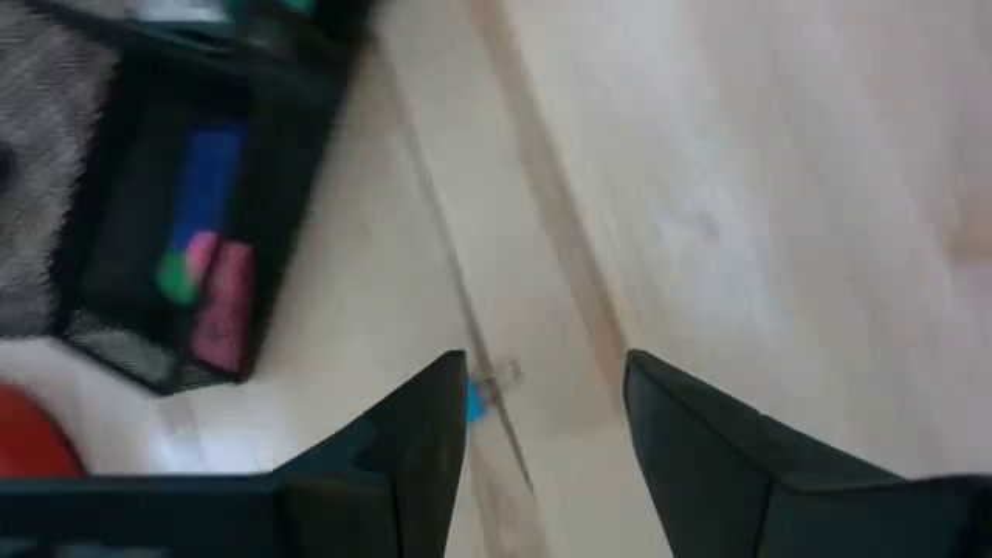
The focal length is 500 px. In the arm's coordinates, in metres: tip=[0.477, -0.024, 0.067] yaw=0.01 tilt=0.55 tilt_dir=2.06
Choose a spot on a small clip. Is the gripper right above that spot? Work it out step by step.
Small clip: pixel (495, 377)
Spot straight below the gripper: (578, 365)
Error right in the picture ≈ -0.027 m
Error up in the picture ≈ -0.004 m
Picture right, in the arm's axes = (cos(yaw), sin(yaw)) = (cos(0.01), sin(0.01)) = (1.000, 0.010)
Picture up, in the arm's axes = (-sin(yaw), cos(yaw)) = (-0.010, 1.000)
Move = error right × picture right + error up × picture up = -0.027 × (1.000, 0.010) + (-0.004) × (-0.010, 1.000) = (-0.027, -0.004) m
Target = tip + move = (0.477, -0.024) + (-0.027, -0.004) = (0.450, -0.028) m
Length of the move = √((-0.027)² + (-0.004)²) = 0.027 m
Lined up (within 0.02 m)? 0.027 ≥ 0.02, so no
